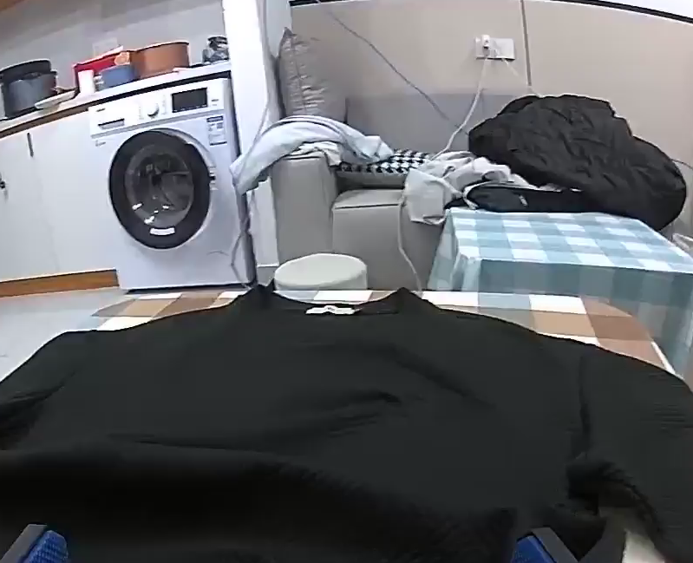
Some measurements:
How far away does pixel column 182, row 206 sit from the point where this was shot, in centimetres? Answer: 205.2 cm
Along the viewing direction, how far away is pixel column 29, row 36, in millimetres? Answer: 2384 mm
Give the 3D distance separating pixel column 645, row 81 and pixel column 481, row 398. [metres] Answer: 2.569 m
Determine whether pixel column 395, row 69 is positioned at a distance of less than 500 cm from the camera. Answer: Yes
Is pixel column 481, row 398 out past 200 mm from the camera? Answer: Yes
